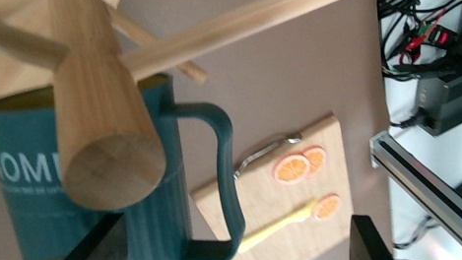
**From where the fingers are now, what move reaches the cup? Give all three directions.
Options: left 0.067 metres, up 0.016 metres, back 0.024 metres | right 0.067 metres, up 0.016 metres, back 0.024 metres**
left 0.067 metres, up 0.016 metres, back 0.024 metres

